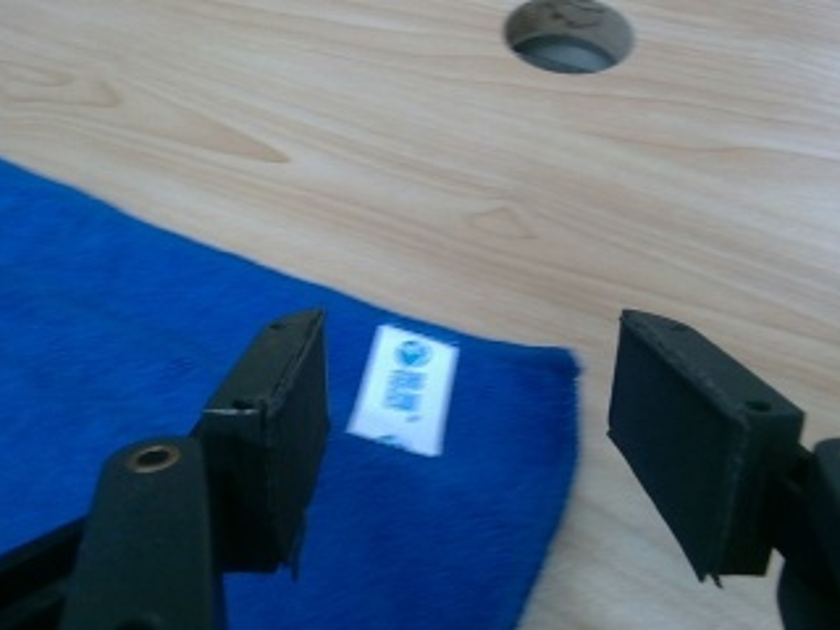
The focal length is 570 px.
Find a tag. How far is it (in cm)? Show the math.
Pixel: (400, 405)
Edge pixels: (392, 446), (424, 337)
Span in the image = sqrt((424 - 392)^2 + (446 - 337)^2) = 114 px
Real span ≈ 3.0 cm
Distance = focal length * real span / span in the image = 570 * 3.0 / 114 = 15.0 cm
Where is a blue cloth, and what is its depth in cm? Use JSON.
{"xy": [64, 321], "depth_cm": 15.5}
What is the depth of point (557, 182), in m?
0.18
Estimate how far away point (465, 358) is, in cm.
14.9
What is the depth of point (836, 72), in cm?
20.3
